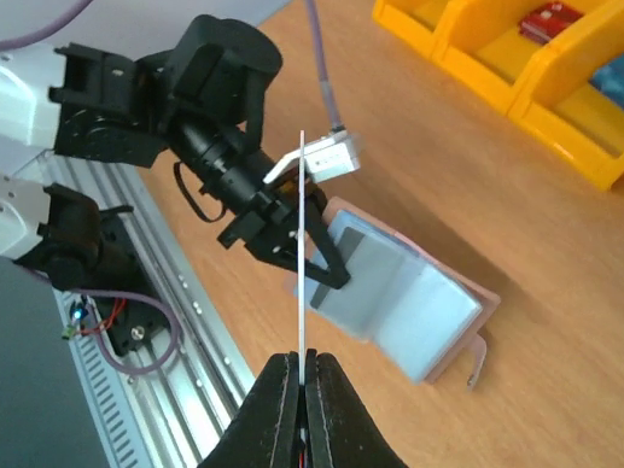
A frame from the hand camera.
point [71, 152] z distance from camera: 13.6 in
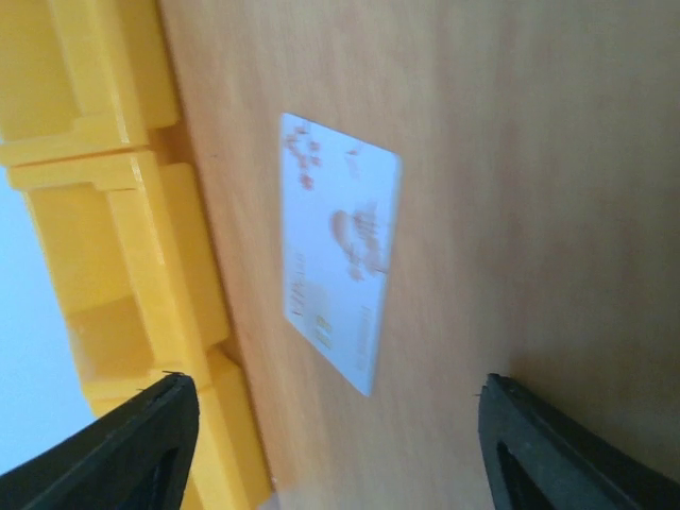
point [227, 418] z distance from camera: 9.0 in
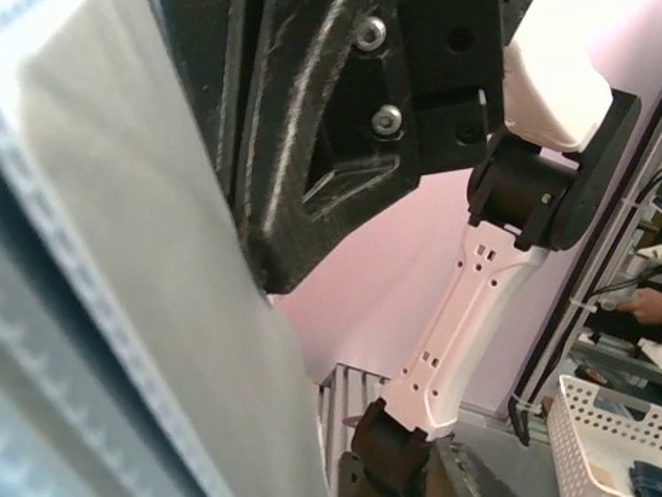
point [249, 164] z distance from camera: 3.6 in
